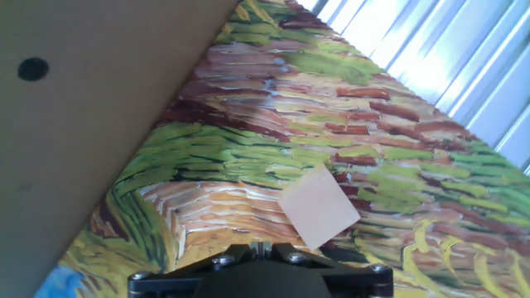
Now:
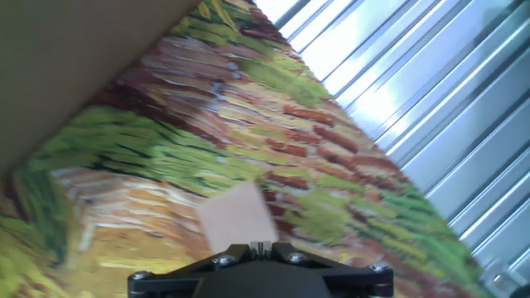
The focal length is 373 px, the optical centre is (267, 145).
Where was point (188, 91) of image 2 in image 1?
[243, 94]
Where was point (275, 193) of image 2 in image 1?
[344, 174]
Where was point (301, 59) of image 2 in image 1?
[345, 39]
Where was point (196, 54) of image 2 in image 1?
[244, 57]
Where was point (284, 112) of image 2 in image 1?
[338, 95]
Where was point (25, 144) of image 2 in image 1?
[111, 171]
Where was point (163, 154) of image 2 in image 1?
[233, 156]
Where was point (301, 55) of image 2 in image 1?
[343, 35]
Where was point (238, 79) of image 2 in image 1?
[287, 73]
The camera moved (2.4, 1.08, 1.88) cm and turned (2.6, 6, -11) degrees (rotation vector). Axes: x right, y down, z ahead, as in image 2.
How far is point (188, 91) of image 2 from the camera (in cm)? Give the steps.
Same point in image 1: (243, 94)
Lens distortion: small
Without the rotation = (243, 94) rotated by (-2.6, -6, 11) degrees = (213, 103)
Disparity in x = 213 − 188 = 25 px
Pixels from centre = 213 − 267 = -54 px
Depth = (focal length × move right − pixels from centre × move ahead) ÷ disparity = (373 × 2.4 − (-54) × 1.88) ÷ 25 = (895.2 − (-101.52)) ÷ 25 = 996.72 ÷ 25 = 39.9 cm
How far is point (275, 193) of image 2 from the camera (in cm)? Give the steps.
Same point in image 1: (344, 174)
Lens distortion: small
Without the rotation = (344, 174) rotated by (-2.6, -6, 11) degrees = (296, 201)
Disparity in x = 296 − 275 = 21 px
Pixels from centre = 296 − 267 = 29 px
Depth = (focal length × move right − pixels from centre × move ahead) ÷ disparity = (373 × 2.4 − 29 × 1.88) ÷ 21 = (895.2 − 54.52) ÷ 21 = 840.68 ÷ 21 = 40.0 cm
